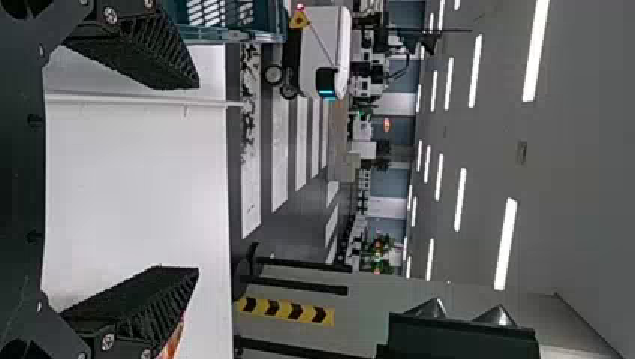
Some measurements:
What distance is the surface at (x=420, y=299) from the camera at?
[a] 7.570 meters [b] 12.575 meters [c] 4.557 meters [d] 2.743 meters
d
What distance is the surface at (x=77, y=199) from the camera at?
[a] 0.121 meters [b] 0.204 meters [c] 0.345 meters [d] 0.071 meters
c
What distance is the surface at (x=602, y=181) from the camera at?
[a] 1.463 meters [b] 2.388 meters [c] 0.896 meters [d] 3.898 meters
b
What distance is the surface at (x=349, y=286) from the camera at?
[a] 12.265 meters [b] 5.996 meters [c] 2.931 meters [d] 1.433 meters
c
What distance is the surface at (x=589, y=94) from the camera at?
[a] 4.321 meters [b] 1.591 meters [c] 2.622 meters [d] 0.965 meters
c
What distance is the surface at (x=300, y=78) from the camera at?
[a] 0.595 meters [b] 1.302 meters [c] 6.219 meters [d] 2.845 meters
d
